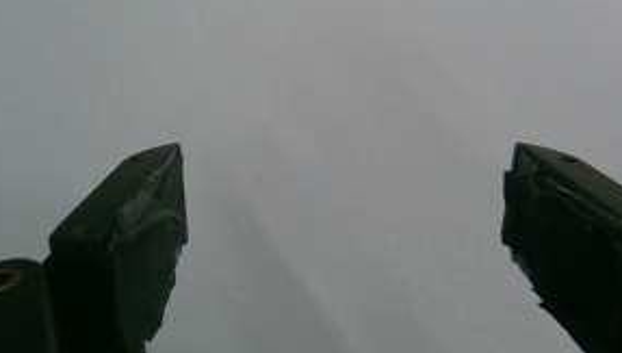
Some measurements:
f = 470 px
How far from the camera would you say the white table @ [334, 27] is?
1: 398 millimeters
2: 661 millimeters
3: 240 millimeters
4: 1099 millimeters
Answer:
3
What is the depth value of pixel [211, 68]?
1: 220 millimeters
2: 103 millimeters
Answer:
1
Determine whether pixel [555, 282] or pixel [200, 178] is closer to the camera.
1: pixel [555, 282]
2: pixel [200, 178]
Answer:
1
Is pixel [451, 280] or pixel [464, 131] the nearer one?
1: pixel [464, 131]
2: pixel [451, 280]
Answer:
2
